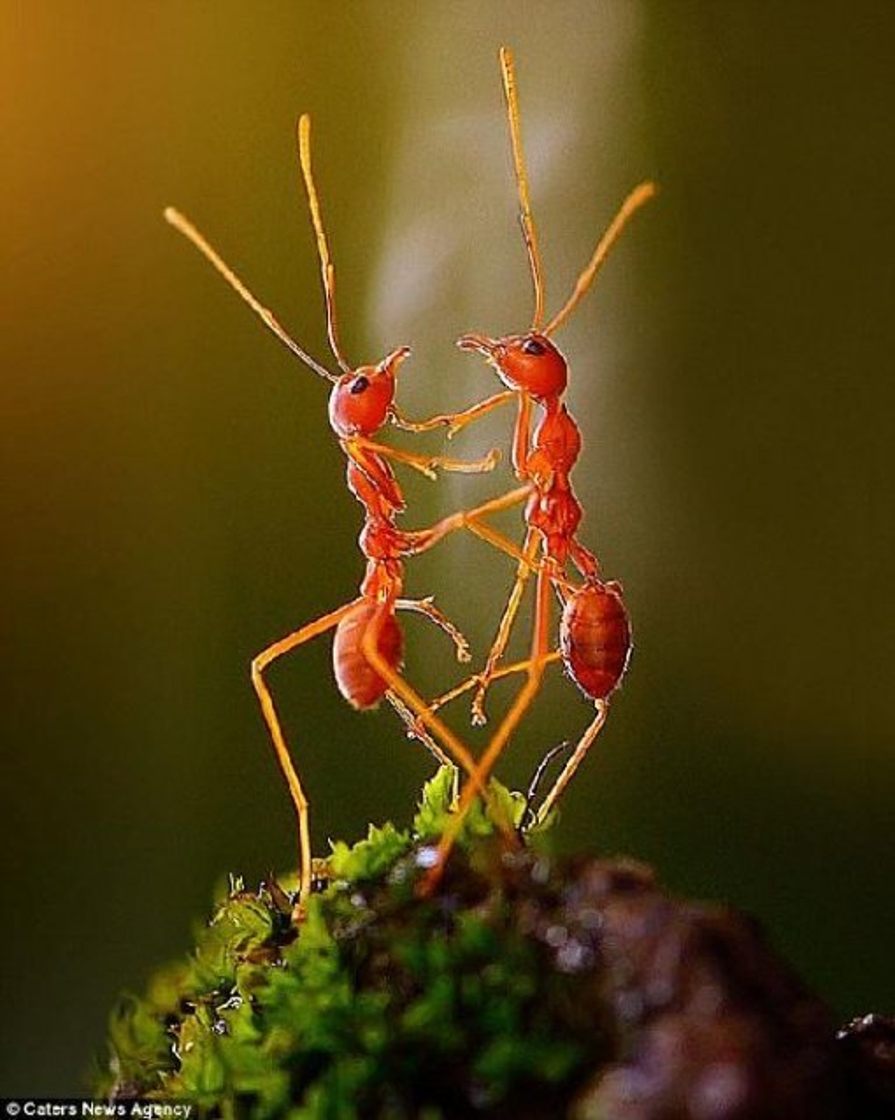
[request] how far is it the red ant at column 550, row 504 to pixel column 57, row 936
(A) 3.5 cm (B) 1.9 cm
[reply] B
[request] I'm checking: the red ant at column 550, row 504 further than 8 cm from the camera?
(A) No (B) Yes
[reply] A
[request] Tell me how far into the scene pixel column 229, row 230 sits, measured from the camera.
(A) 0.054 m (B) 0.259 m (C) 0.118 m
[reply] A
